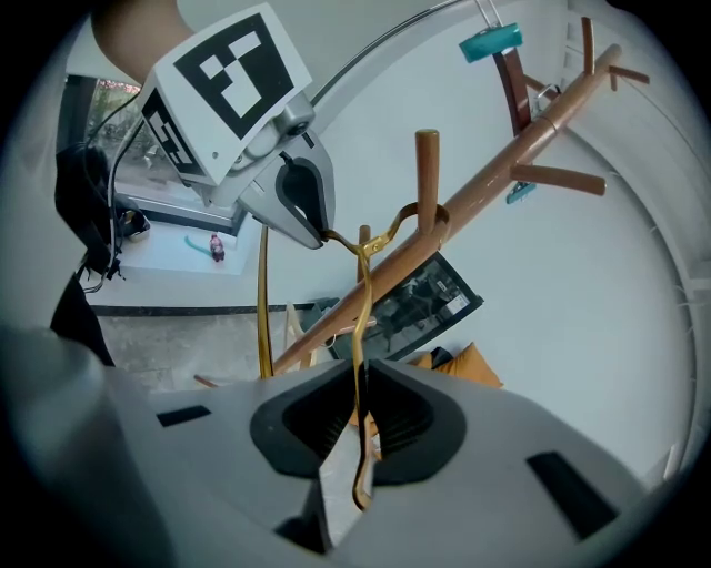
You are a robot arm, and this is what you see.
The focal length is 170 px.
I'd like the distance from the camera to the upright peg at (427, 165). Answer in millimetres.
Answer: 108 mm
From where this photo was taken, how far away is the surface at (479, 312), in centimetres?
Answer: 102.1 cm
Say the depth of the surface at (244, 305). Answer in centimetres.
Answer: 90.5 cm
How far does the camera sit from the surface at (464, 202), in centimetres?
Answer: 14.4 cm
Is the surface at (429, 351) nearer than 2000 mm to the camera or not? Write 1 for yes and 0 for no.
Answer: 1
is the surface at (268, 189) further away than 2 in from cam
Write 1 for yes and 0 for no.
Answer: 1
